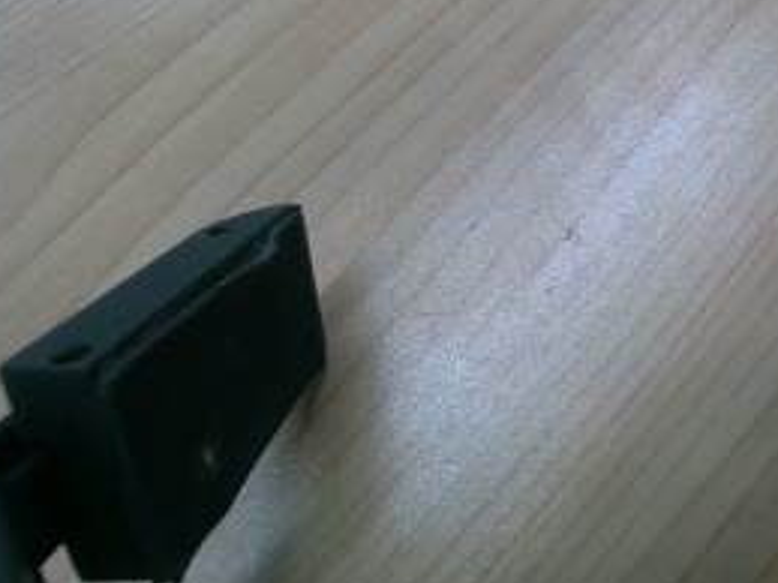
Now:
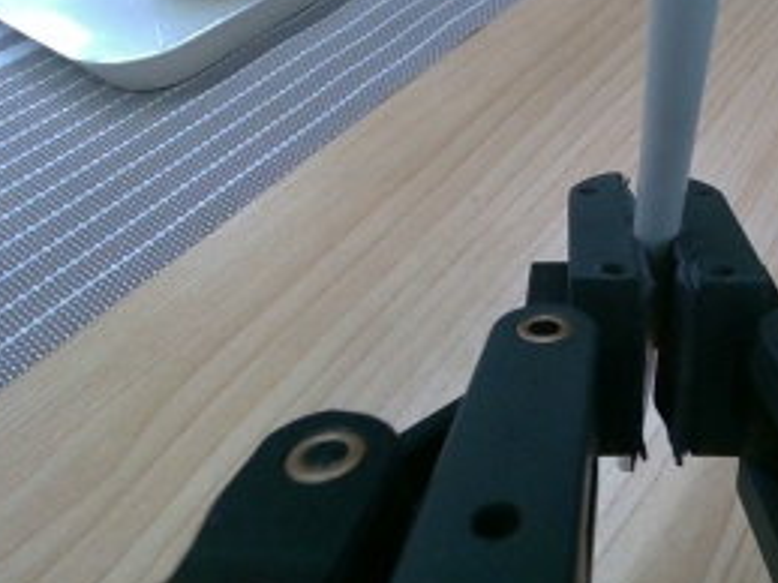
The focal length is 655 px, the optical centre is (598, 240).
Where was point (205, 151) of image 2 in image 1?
out of view
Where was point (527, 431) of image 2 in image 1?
on the gripper
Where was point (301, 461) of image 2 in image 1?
on the gripper
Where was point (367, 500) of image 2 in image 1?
on the gripper
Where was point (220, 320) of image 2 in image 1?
[180, 10]
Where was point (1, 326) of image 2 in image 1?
out of view
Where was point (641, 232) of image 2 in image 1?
moved
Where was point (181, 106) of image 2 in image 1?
out of view
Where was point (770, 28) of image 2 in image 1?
out of view
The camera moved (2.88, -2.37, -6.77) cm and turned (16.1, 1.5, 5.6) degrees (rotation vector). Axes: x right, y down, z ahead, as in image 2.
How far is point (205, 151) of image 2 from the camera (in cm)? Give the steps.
Match in image 1: out of view, so can't triangulate
Depth by eye ≈ 23.6 cm
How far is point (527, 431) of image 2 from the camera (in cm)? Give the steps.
Match in image 1: it moves with the camera, so can't triangulate
Depth by eye ≈ 6.1 cm
